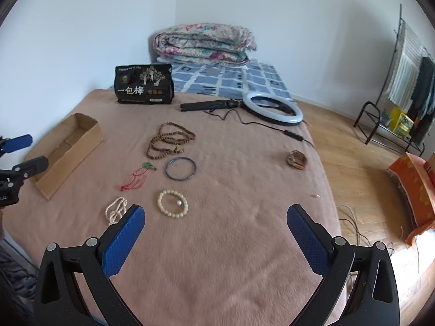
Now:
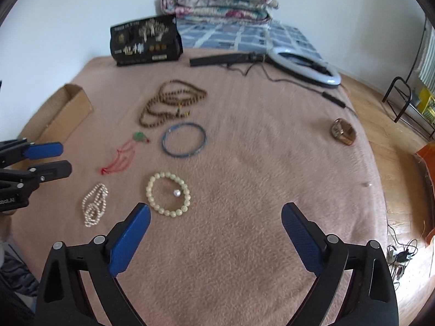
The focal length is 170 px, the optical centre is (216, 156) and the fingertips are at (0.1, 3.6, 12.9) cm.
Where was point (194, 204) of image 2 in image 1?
[190, 209]
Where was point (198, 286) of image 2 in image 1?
[196, 261]
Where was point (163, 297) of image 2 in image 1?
[172, 272]
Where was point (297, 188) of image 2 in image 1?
[258, 199]
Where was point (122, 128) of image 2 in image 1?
[133, 158]
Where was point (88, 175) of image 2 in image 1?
[108, 190]
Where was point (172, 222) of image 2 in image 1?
[176, 220]
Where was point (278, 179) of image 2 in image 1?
[245, 194]
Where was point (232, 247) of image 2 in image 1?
[216, 235]
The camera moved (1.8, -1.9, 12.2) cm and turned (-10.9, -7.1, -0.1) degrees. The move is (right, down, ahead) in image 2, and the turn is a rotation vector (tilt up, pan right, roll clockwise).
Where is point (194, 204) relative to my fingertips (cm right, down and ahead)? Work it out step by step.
Match in image 1: (190, 209)
Lens distortion: small
Without the rotation = (190, 209) rotated by (10.9, 7.1, 0.1) degrees = (212, 175)
Disparity in y = 175 - 204 = -29 px
Pixels from centre = 175 - 156 = 19 px
Depth = (focal length · move down - pixels from centre · move ahead) / disparity = (170 · (-1.9) - 19 · 12.2) / (-29) = (-323 - 231.8) / (-29) = -554.8 / (-29) = 19.1 cm
Right of the camera ≈ -2.6 cm
Down from the camera ≈ 5.6 cm
Offset = (right, down, depth) - fingertips = (-2.6, 5.6, 19.1) - (0.1, 3.6, 12.9) = (-2.7, 2.0, 6.2) cm
Between the fingers? no
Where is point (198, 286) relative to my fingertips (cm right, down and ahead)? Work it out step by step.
Match in image 1: (196, 261)
Lens distortion: too large to triangulate
Depth ≈ 14.4 cm
Right of the camera ≈ -1.9 cm
Down from the camera ≈ 14.1 cm
Offset = (right, down, depth) - fingertips = (-1.9, 14.1, 14.4) - (0.1, 3.6, 12.9) = (-2.0, 10.5, 1.5) cm
Between the fingers? no
